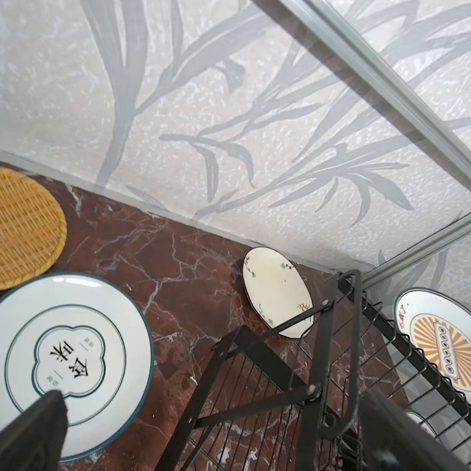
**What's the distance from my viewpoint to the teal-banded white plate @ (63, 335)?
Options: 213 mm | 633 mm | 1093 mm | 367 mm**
367 mm

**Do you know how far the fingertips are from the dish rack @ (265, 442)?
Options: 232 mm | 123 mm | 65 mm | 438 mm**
438 mm

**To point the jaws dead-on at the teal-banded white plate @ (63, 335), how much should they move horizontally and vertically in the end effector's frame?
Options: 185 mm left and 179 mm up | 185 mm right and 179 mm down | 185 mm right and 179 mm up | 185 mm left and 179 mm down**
185 mm left and 179 mm down

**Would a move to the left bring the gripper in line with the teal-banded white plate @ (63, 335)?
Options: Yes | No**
Yes

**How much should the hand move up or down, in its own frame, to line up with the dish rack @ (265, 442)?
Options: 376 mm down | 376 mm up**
376 mm down

